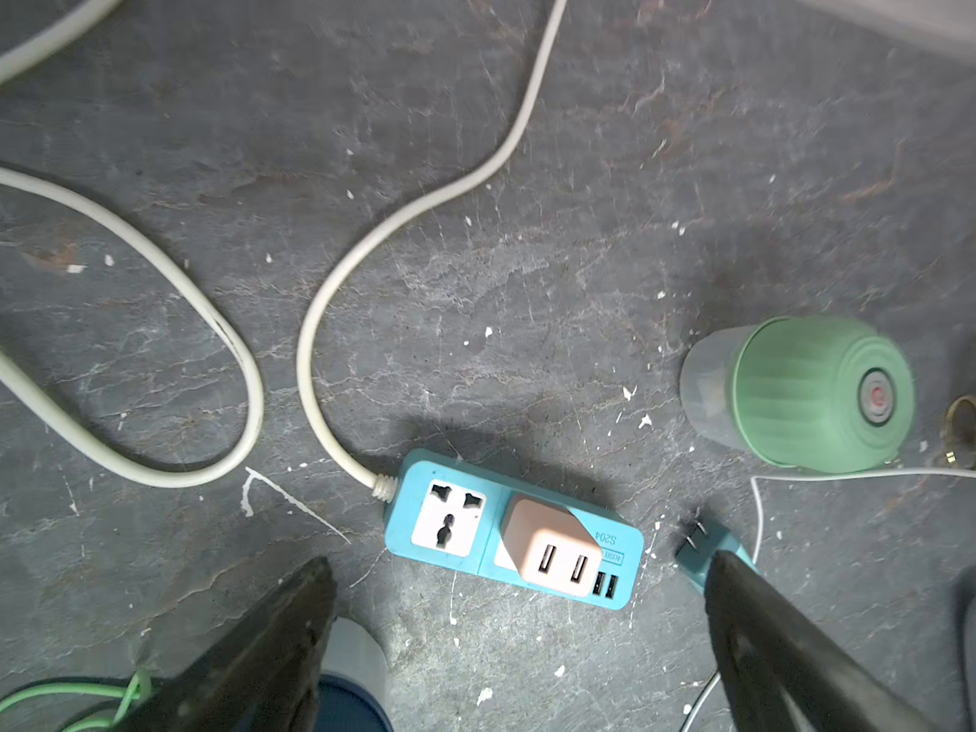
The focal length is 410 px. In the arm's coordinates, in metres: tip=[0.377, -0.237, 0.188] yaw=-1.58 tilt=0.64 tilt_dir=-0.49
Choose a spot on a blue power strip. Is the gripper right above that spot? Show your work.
Blue power strip: at (427, 468)
Where the gripper would land: (439, 469)
Gap right in the picture ≈ -0.007 m
Gap up in the picture ≈ 0.001 m
Picture right, in the arm's axes = (cos(yaw), sin(yaw)) = (cos(-1.58), sin(-1.58)) = (-0.009, -1.000)
Picture up, in the arm's axes = (-sin(yaw), cos(yaw)) = (1.000, -0.009)
Move = gap right × picture right + gap up × picture up = -0.007 × (-0.009, -1.000) + 0.001 × (1.000, -0.009) = (0.001, 0.007) m
Target = tip + move = (0.377, -0.237) + (0.001, 0.007) = (0.378, -0.230) m
Length of the move = √(0.001² + 0.007²) = 0.007 m
Lined up (within 0.02 m)? 0.007 < 0.02, so yes
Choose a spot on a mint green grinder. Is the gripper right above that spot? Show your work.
Mint green grinder: at (797, 390)
Where the gripper would land: (439, 469)
Gap right in the picture ≈ 0.183 m
Gap up in the picture ≈ 0.041 m
Picture right, in the arm's axes = (cos(yaw), sin(yaw)) = (cos(-1.58), sin(-1.58)) = (-0.009, -1.000)
Picture up, in the arm's axes = (-sin(yaw), cos(yaw)) = (1.000, -0.009)
Move = gap right × picture right + gap up × picture up = 0.183 × (-0.009, -1.000) + 0.041 × (1.000, -0.009) = (0.039, -0.183) m
Target = tip + move = (0.377, -0.237) + (0.039, -0.183) = (0.416, -0.420) m
Length of the move = √(0.039² + (-0.183)²) = 0.187 m
Lined up (within 0.02 m)? 0.187 ≥ 0.02, so no
